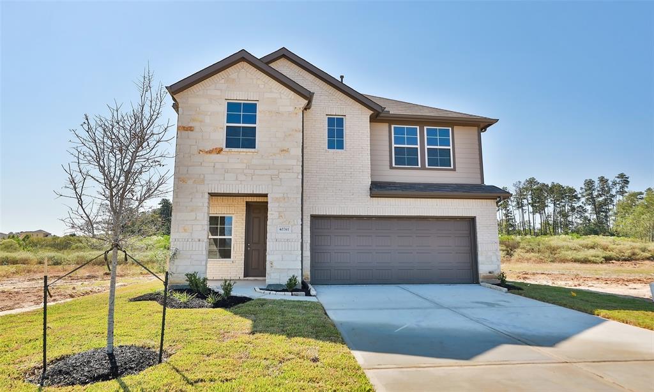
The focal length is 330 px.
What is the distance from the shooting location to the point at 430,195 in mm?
11516

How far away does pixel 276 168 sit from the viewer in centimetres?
1017

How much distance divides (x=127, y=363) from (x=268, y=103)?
27.0 feet

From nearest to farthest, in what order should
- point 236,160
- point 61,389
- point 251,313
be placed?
1. point 61,389
2. point 251,313
3. point 236,160

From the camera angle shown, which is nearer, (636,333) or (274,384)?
(274,384)

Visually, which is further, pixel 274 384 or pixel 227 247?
pixel 227 247

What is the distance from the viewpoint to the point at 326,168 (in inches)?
453

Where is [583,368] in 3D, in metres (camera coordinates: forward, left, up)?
(4.07, -3.15, -2.13)

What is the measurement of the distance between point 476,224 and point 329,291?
592 cm

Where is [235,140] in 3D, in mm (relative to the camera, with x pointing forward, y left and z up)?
(10312, 2859, 1743)

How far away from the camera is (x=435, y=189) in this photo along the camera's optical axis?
11602 mm

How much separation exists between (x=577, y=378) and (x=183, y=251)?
8961 mm

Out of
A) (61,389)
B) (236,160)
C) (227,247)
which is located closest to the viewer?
(61,389)

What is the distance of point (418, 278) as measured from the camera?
37.7 ft

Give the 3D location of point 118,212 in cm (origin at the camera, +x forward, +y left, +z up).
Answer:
(448, 283, -22)

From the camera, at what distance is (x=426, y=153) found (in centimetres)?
1247

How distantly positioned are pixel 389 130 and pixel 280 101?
171 inches

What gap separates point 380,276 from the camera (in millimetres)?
11320

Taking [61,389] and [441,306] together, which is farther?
[441,306]

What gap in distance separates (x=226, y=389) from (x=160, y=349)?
1.30 m

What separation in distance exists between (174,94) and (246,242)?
18.0 feet

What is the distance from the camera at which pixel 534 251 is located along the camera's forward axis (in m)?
26.1

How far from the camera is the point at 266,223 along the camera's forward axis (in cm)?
1223
